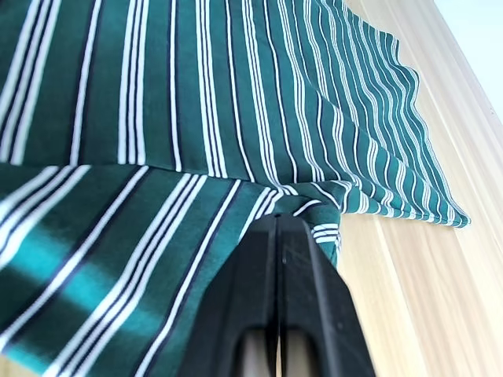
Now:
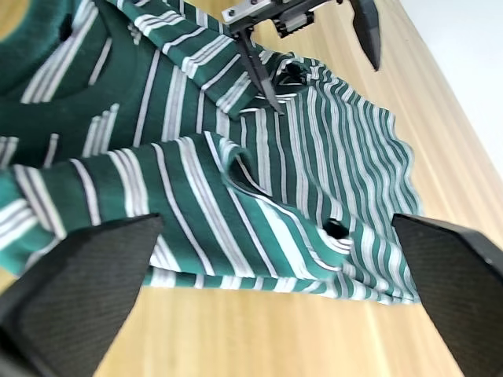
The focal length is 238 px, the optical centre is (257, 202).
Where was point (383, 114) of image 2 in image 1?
[386, 38]
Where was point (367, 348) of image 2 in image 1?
[376, 258]
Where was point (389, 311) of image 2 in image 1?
[398, 226]
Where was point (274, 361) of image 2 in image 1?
hidden
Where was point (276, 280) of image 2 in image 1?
moved
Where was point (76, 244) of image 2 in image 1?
on the gripper
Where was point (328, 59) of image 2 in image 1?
out of view
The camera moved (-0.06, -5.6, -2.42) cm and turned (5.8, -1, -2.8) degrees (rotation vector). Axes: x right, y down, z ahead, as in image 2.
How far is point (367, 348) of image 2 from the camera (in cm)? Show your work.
In image 1: (376, 258)
Lens distortion: small
Corrected for the turn = (376, 258) rotated by (-5.8, 1, 2.8) degrees = (381, 291)
Parallax in y = 291 - 348 = -57 px
Pixels from centre = 291 - 202 = 89 px
Depth = (focal length * move down - pixels from centre * move ahead) / parallax = (238 * (-5.6) - 89 * (-2.42)) / (-57) = (-1332.8 - (-215.38)) / (-57) = -1117.42 / (-57) = 19.6 cm
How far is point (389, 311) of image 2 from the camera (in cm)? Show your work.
In image 1: (398, 226)
Lens distortion: small
Corrected for the turn = (398, 226) rotated by (-5.8, 1, 2.8) degrees = (404, 258)
Parallax in y = 258 - 311 = -53 px
Pixels from centre = 258 - 202 = 56 px
Depth = (focal length * move down - pixels from centre * move ahead) / parallax = (238 * (-5.6) - 56 * (-2.42)) / (-53) = (-1332.8 - (-135.52)) / (-53) = -1197.28 / (-53) = 22.6 cm
